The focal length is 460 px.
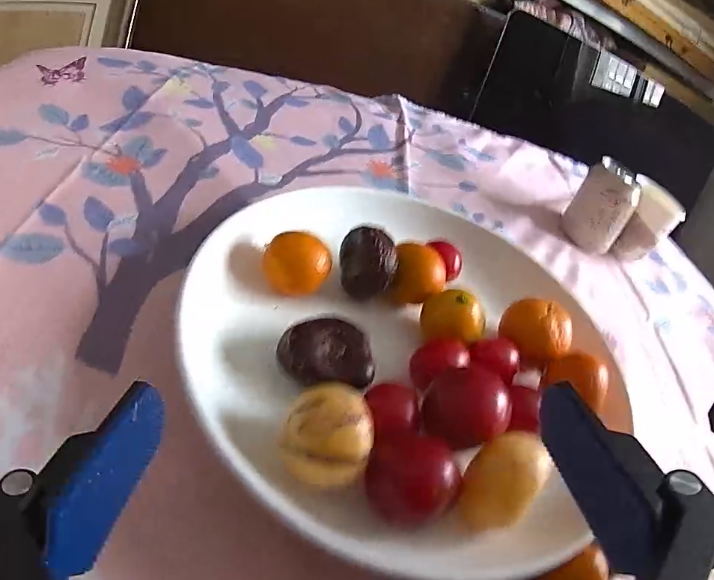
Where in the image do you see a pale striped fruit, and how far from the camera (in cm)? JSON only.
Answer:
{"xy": [327, 434], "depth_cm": 15.9}

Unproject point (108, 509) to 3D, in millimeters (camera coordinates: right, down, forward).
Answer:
(-49, 45, 76)

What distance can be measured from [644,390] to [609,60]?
3.502 feet

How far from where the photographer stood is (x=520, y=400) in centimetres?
21.6

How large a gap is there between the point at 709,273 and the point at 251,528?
1.74m

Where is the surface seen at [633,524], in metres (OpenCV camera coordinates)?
(0.050, 0.044, 0.065)

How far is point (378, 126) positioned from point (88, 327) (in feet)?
1.21

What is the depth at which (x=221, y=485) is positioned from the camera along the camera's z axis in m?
0.17

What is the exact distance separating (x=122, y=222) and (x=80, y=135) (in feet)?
0.41

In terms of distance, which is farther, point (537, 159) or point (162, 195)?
point (537, 159)

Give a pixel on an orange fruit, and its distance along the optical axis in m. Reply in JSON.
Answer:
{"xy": [297, 262], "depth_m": 0.238}

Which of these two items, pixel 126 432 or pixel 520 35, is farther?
pixel 520 35

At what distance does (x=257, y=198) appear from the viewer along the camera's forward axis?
31.9 cm

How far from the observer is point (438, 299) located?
0.25 m

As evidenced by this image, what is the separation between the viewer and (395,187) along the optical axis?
403 millimetres

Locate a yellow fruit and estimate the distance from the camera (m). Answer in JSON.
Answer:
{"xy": [507, 481], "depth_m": 0.164}

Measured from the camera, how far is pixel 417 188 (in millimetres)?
412

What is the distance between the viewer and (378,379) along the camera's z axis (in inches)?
9.18

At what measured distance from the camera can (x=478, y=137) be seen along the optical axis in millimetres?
572

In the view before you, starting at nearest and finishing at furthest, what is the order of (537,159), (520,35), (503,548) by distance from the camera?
(503,548) < (537,159) < (520,35)
